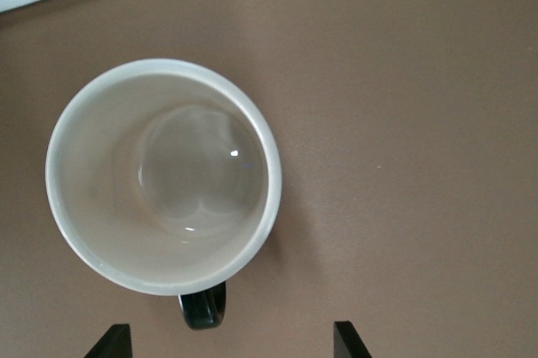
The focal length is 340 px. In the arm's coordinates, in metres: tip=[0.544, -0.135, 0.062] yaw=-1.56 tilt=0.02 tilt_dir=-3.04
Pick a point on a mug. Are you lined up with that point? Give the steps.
Mug: at (163, 176)
Spot straight below the gripper: (238, 277)
Gap right in the image ≈ -0.047 m
Gap up in the image ≈ 0.069 m
Image right, in the arm's axes = (cos(yaw), sin(yaw)) = (cos(-1.56), sin(-1.56)) = (0.011, -1.000)
Image up, in the arm's axes = (-sin(yaw), cos(yaw)) = (1.000, 0.011)
Move = gap right · image right + gap up · image up = -0.047 · (0.011, -1.000) + 0.069 · (1.000, 0.011) = (0.068, 0.048) m
Target = tip + move = (0.544, -0.135) + (0.068, 0.048) = (0.612, -0.087) m
Distance to move = √(0.068² + 0.048²) = 0.083 m
Lined up (within 0.02 m)? 0.083 ≥ 0.02, so no
